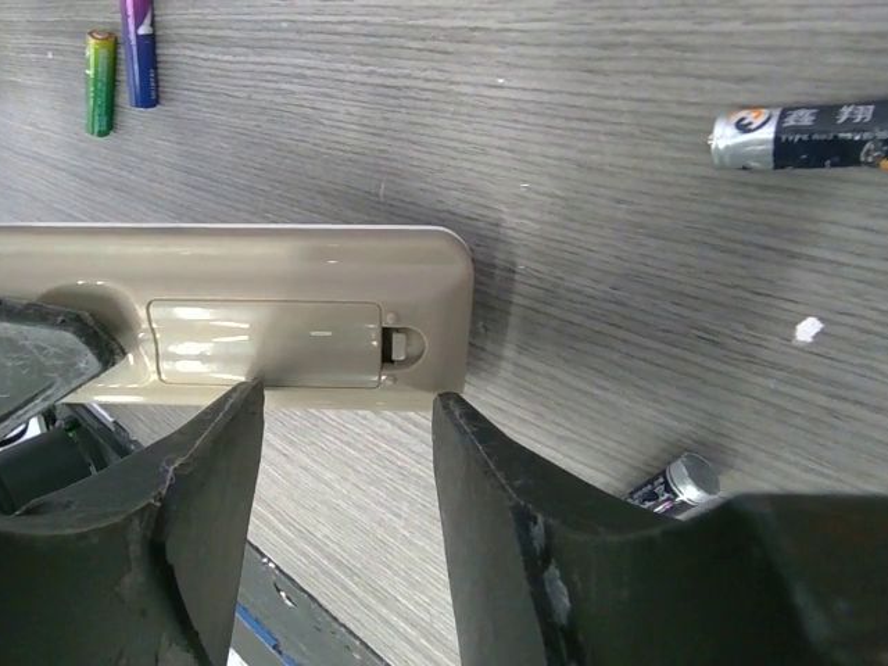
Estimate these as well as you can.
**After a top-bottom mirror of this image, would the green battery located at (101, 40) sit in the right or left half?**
Left

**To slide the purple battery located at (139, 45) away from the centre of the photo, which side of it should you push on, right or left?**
Right

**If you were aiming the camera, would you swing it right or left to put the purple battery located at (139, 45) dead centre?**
Left

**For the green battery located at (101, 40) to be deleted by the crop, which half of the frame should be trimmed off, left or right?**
Left

